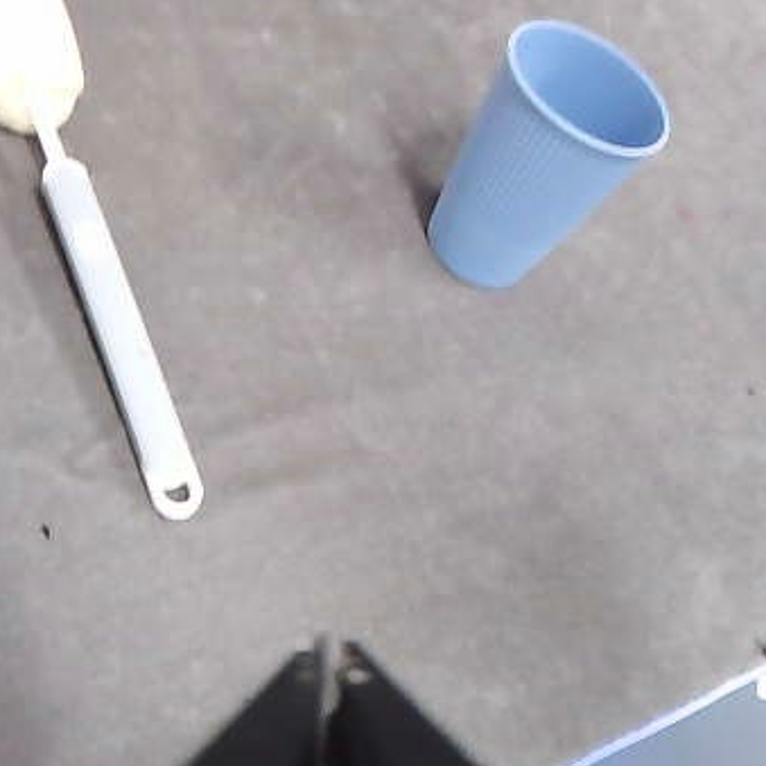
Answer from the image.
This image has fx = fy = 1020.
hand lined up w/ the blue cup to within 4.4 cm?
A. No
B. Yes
A
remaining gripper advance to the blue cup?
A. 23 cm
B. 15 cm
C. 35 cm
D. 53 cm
C
